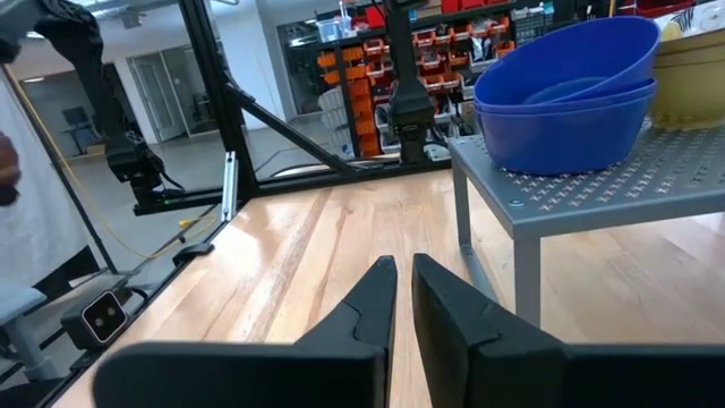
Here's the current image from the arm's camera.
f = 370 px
Query: In this photo, does point (432, 77) lie less than 5.1 ft from the point the shot was taken from?
Result: No.
Query: Find the depth of point (468, 47). In feet, please.
Result: 7.0 ft.
Query: How far off is point (477, 334) from point (1, 373)? In feet, please.
Result: 7.4 ft.
Query: Which would the camera see as farther away: point (477, 334) or point (1, 373)?
Result: Point (1, 373).
Query: Would you say point (459, 95) or point (522, 266) is farther from the camera?
Result: Point (459, 95).
Query: From where this photo was taken, how far away is point (374, 81)? In feet, please.
Result: 8.5 ft.
